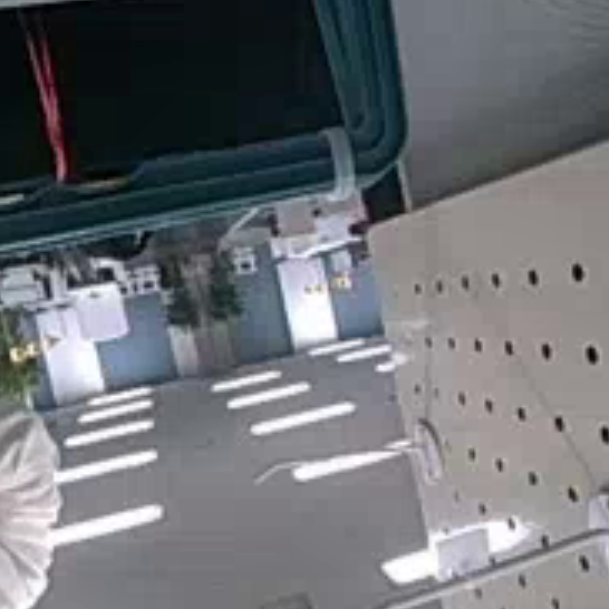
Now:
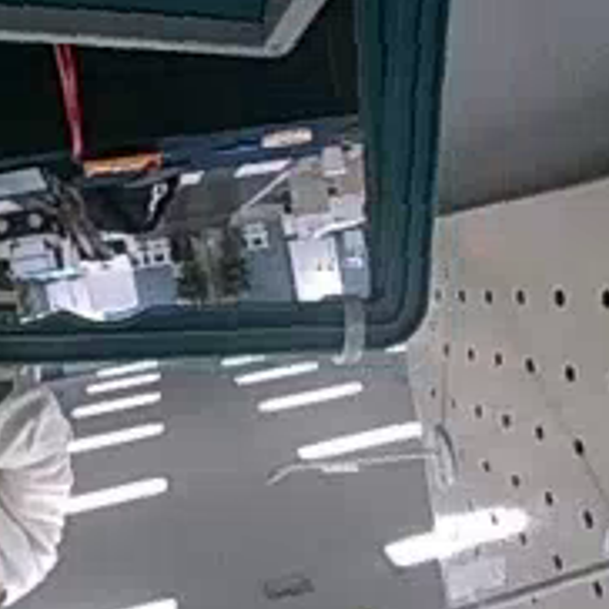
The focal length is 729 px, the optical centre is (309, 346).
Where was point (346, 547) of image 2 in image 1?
[344, 565]
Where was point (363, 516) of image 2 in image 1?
[358, 533]
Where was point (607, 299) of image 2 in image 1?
[577, 273]
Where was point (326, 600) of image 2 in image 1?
out of view
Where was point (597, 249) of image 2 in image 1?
[565, 225]
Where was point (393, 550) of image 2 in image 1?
[391, 567]
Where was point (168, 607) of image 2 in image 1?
out of view
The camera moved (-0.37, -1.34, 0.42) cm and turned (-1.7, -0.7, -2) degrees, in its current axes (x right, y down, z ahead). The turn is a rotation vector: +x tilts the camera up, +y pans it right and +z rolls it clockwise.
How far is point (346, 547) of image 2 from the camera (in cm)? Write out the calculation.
In image 1: (344, 565)
Lens distortion: small
With the camera's turn undone = (344, 565) rotated by (1.7, 0.7, 2) degrees = (345, 543)
Disparity in y = 543 − 547 = -4 px, too small to triangulate
Depth by eye ≈ 340.8 cm
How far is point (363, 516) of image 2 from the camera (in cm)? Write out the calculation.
In image 1: (358, 533)
Lens distortion: small
With the camera's turn undone = (358, 533) rotated by (1.7, 0.7, 2) degrees = (360, 512)
Disparity in y = 512 − 516 = -4 px, too small to triangulate
Depth by eye ≈ 359.1 cm
